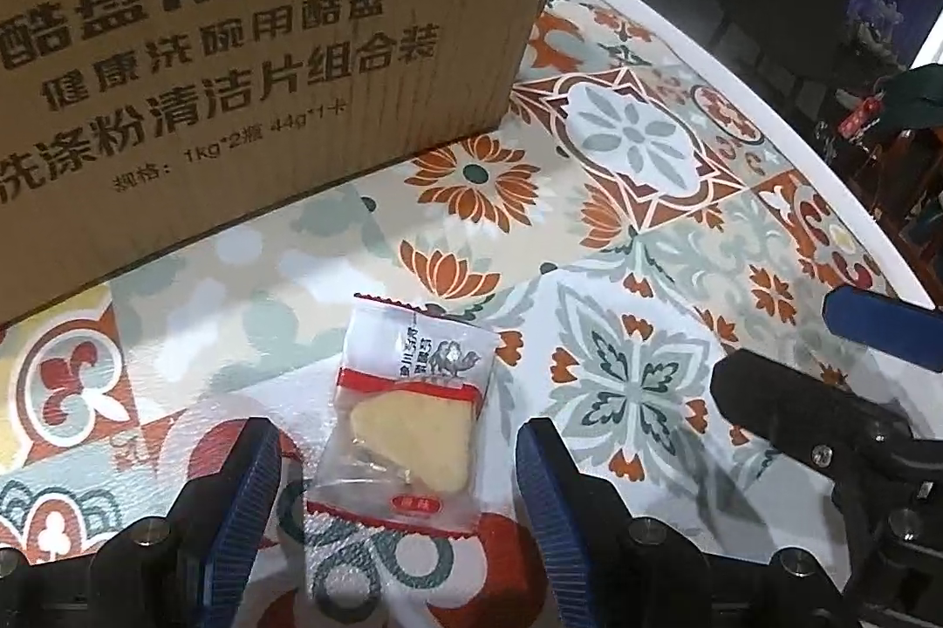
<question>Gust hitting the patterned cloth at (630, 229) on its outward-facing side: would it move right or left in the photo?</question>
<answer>Left</answer>
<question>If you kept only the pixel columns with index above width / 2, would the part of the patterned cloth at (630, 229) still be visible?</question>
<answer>Yes</answer>
